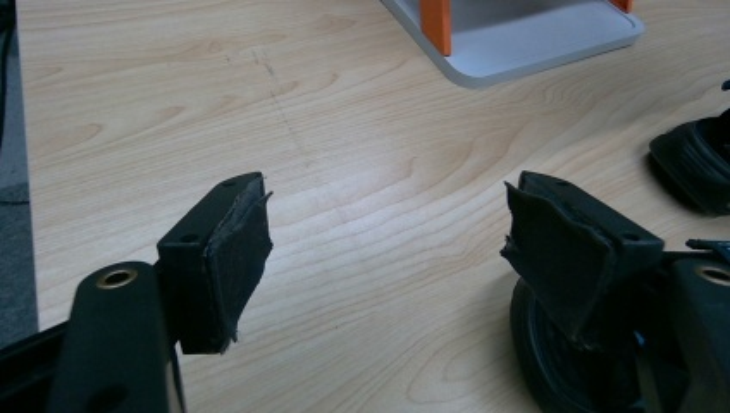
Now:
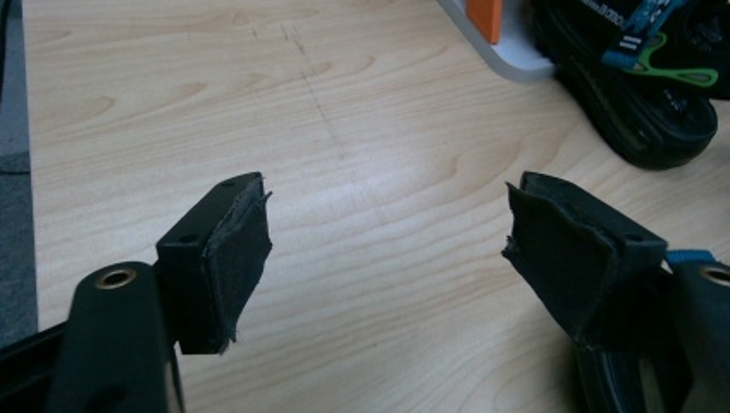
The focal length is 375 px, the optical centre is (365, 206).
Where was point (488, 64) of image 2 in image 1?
[443, 74]
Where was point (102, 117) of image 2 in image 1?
[91, 142]
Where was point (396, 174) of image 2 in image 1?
[357, 177]
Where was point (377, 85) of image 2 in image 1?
[340, 99]
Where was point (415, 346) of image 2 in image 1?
[373, 327]
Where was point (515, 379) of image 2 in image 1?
[465, 352]
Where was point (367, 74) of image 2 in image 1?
[331, 90]
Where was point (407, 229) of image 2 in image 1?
[366, 225]
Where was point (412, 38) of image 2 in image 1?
[373, 55]
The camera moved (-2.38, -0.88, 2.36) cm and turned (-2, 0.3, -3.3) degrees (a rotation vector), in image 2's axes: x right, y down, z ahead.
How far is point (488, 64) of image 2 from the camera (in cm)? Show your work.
In image 1: (443, 74)
Lens distortion: small
With the camera's turn undone = (443, 74) rotated by (2, -0.3, 3.3) degrees = (450, 64)
Shift in x = 450 − 488 = -38 px
Pixels from centre = 450 − 365 = 85 px
Depth = (focal length × move right − pixels from centre × move ahead) ÷ shift = (375 × (-2.38) − 85 × 2.36) ÷ (-38) = (-892.5 − 200.6) ÷ (-38) = -1093.1 ÷ (-38) = 28.8 cm
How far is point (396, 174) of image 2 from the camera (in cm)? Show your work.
In image 1: (357, 177)
Lens distortion: small
With the camera's turn undone = (357, 177) rotated by (2, -0.3, 3.3) degrees = (357, 163)
Shift in x = 357 − 396 = -39 px
Pixels from centre = 357 − 365 = -8 px
Depth = (focal length × move right − pixels from centre × move ahead) ÷ shift = (375 × (-2.38) − (-8) × 2.36) ÷ (-39) = (-892.5 − (-18.88)) ÷ (-39) = -873.62 ÷ (-39) = 22.4 cm
